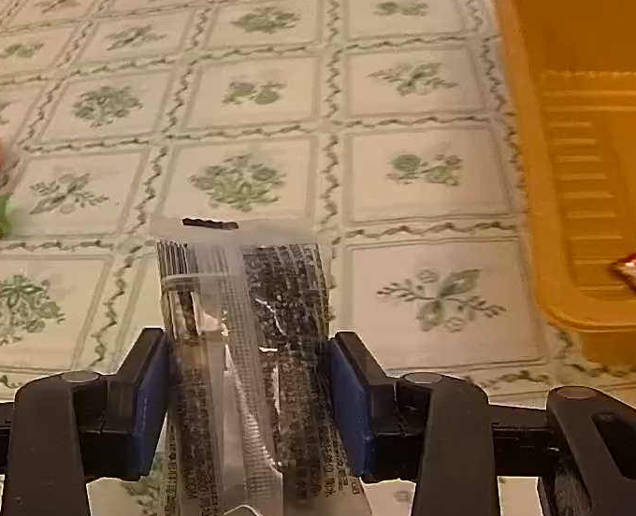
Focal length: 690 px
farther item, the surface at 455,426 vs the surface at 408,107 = surface at 408,107
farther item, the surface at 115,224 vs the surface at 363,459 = surface at 115,224
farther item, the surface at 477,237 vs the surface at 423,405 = surface at 477,237
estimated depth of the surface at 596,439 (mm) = 80
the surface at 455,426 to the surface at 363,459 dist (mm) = 18
